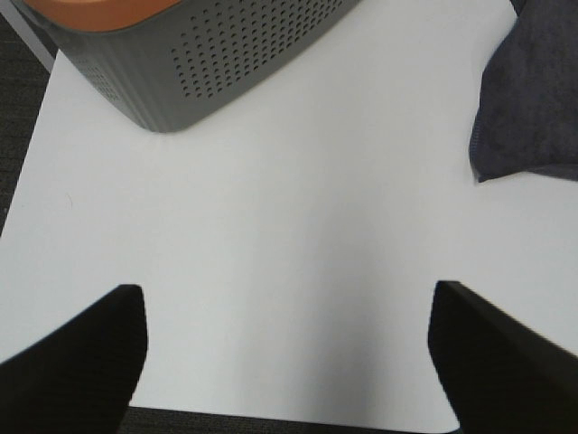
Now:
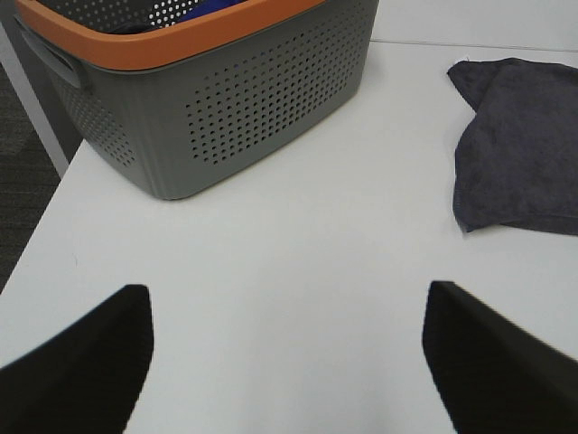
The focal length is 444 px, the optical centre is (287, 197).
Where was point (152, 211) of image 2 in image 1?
[144, 145]
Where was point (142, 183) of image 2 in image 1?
[130, 116]
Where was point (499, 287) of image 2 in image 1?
[501, 243]
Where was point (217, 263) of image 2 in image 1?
[216, 210]
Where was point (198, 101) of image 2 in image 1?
[185, 43]
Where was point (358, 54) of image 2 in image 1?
out of view
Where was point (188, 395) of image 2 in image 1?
[192, 346]
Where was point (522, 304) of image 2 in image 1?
[520, 262]
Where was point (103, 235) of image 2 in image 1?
[95, 174]
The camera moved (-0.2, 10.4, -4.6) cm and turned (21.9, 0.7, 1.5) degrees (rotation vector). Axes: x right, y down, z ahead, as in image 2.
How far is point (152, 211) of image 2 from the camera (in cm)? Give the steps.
Same point in image 1: (144, 145)
Lens distortion: small
Without the rotation = (144, 145) rotated by (-21.9, -0.7, -1.5) degrees = (134, 322)
Parallax in y = 322 - 211 = 111 px
Pixels from centre = 322 - 197 = 125 px
Depth = (focal length * move down - pixels from centre * move ahead) / parallax = (444 * 10.4 - 125 * (-4.6)) / 111 = (4617.6 - (-575)) / 111 = 5192.6 / 111 = 46.8 cm
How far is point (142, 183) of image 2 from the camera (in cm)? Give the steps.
Same point in image 1: (130, 116)
Lens distortion: small
Without the rotation = (130, 116) rotated by (-21.9, -0.7, -1.5) degrees = (123, 292)
Parallax in y = 292 - 183 = 109 px
Pixels from centre = 292 - 197 = 95 px
Depth = (focal length * move down - pixels from centre * move ahead) / parallax = (444 * 10.4 - 95 * (-4.6)) / 109 = (4617.6 - (-437)) / 109 = 5054.6 / 109 = 46.4 cm
